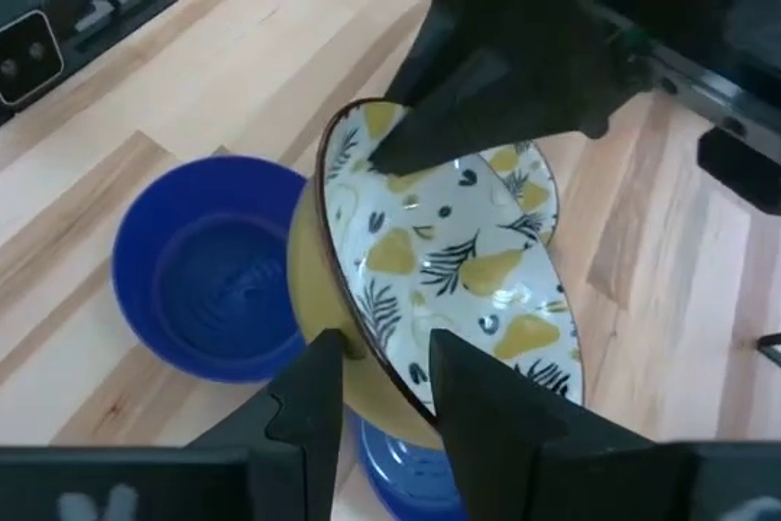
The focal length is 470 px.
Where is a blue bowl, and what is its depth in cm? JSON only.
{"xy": [201, 236], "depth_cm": 26.9}
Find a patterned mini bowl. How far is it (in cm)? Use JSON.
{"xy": [417, 255], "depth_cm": 18.5}
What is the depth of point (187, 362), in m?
0.232
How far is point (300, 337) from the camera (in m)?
0.265
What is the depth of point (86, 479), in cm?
3.6
